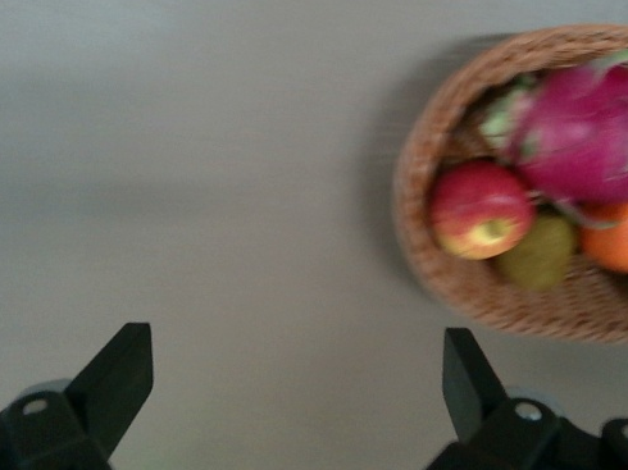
If I widen the canvas only on the side opposite where the apple lies relative to the gripper, do I extend the left or right edge?
left

Interpolating halfway from the dragon fruit located at column 600, row 133 toward the apple, is the new point to the left or right of where you started?
left

If a loop walks image rows from top to bottom, which of the dragon fruit located at column 600, row 133 or the apple does it hit last?
the apple

Which of the gripper's sides, left or right, faces away from the dragon fruit located at column 600, row 133 from the wrist camera's view?
left

